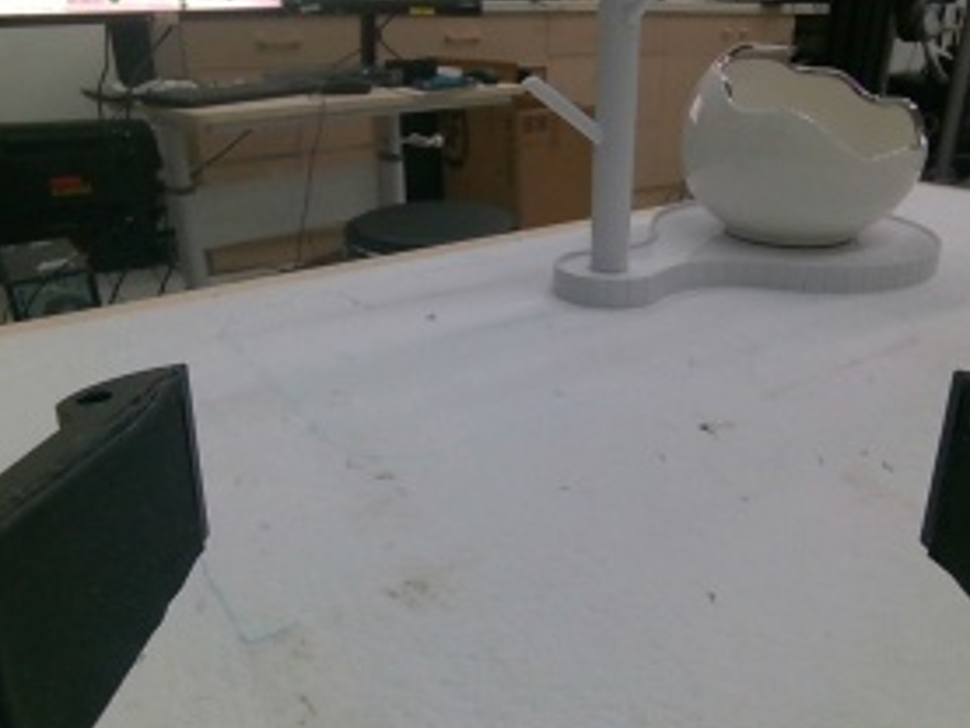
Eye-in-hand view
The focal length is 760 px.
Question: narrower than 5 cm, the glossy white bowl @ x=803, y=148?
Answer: No.

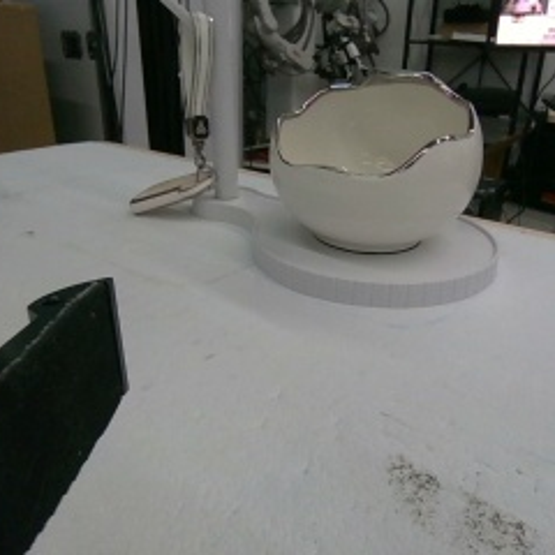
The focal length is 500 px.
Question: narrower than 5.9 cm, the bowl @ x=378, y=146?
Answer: No.

